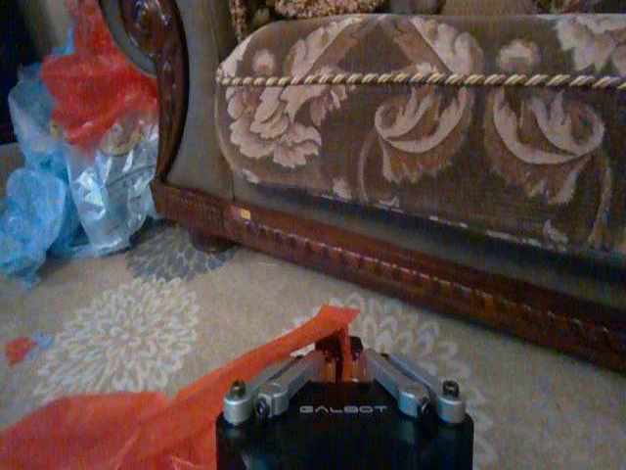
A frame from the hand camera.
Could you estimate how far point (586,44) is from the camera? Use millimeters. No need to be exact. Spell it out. three hundred ninety-seven millimetres
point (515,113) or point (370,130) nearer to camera point (515,113)
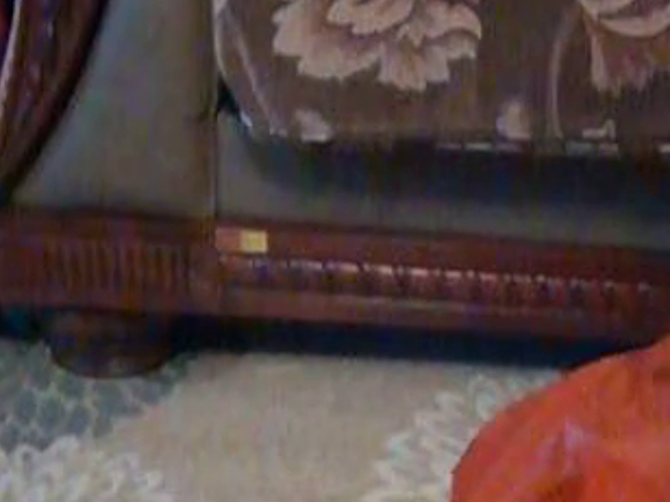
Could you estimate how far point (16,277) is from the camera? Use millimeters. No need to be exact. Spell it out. eight hundred fifty millimetres
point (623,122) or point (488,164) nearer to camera point (623,122)
